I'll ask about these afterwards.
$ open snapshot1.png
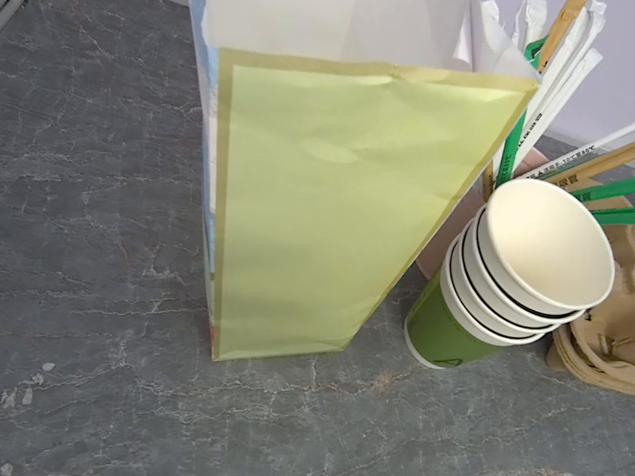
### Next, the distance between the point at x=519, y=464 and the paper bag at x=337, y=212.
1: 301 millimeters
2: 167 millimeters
1: 301 millimeters

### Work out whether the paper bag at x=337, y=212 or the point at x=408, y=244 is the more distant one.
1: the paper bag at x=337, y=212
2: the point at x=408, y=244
2: the point at x=408, y=244

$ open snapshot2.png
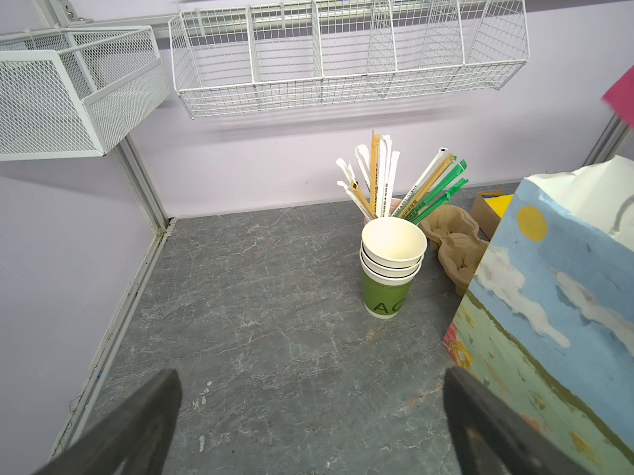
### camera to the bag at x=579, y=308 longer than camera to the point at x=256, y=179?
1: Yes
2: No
2: No

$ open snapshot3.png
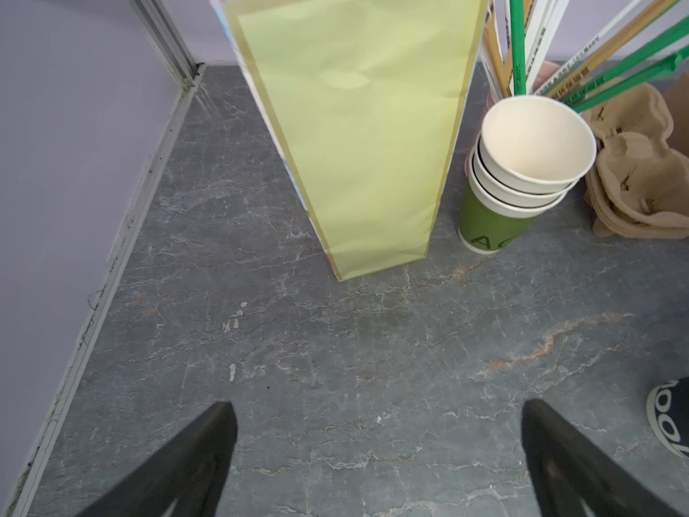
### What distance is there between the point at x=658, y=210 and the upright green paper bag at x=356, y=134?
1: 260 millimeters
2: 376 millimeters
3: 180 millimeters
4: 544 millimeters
2: 376 millimeters

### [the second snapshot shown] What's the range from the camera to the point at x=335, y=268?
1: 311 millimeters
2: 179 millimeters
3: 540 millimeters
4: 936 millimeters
3: 540 millimeters

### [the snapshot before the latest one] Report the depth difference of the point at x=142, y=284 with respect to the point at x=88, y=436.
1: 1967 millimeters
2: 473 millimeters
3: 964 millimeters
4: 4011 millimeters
2: 473 millimeters

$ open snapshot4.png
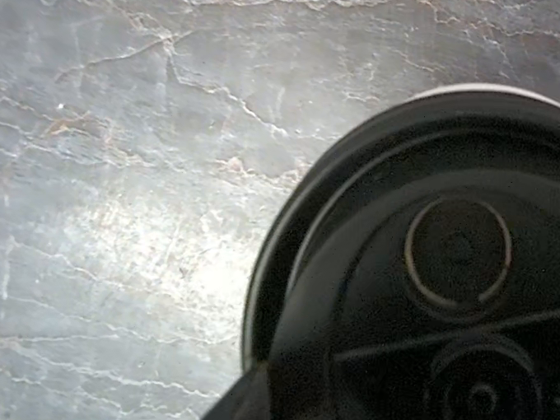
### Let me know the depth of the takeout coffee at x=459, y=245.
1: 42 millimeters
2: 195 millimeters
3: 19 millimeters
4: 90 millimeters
4: 90 millimeters

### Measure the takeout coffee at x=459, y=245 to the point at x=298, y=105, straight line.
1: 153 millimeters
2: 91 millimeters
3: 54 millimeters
1: 153 millimeters

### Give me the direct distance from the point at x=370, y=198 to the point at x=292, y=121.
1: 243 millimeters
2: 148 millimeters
2: 148 millimeters

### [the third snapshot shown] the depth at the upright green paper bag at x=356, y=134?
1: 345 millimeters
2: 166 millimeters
2: 166 millimeters

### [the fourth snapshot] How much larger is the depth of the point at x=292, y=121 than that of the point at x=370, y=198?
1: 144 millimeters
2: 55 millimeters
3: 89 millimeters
1: 144 millimeters

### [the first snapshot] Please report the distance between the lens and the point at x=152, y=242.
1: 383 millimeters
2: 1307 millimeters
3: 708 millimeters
1: 383 millimeters

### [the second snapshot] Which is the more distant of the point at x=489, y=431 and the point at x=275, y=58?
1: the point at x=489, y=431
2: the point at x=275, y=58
2: the point at x=275, y=58

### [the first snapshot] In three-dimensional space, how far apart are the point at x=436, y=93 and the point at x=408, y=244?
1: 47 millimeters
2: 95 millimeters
2: 95 millimeters

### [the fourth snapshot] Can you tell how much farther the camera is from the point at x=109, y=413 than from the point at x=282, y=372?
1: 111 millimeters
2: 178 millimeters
2: 178 millimeters

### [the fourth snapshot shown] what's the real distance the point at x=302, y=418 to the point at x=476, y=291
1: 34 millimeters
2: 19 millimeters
1: 34 millimeters

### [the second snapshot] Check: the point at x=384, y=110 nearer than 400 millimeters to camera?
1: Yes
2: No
2: No

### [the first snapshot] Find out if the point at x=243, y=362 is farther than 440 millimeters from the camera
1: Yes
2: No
2: No

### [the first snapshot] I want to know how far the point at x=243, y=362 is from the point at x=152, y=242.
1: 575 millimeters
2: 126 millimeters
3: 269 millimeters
2: 126 millimeters

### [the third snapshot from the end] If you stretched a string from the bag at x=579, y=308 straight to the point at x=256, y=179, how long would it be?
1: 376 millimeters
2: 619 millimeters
2: 619 millimeters

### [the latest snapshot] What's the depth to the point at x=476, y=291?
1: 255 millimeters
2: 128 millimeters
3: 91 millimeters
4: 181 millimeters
3: 91 millimeters

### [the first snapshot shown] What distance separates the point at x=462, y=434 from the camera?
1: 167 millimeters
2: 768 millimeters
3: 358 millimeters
3: 358 millimeters

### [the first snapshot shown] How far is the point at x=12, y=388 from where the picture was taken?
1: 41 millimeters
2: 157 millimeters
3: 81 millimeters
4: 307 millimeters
4: 307 millimeters

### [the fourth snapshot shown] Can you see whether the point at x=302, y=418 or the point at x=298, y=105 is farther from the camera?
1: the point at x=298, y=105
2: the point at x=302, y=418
1: the point at x=298, y=105

